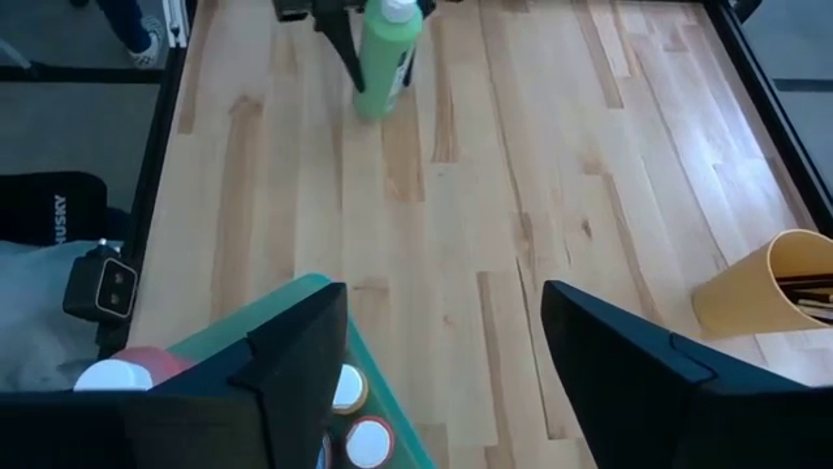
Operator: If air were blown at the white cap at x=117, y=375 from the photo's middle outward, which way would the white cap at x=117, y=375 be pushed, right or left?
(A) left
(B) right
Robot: A
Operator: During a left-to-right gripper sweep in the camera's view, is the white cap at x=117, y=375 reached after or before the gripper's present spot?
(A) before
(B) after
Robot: A
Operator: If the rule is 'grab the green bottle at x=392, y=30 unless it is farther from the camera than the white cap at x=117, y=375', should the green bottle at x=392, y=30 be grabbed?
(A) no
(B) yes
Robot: A
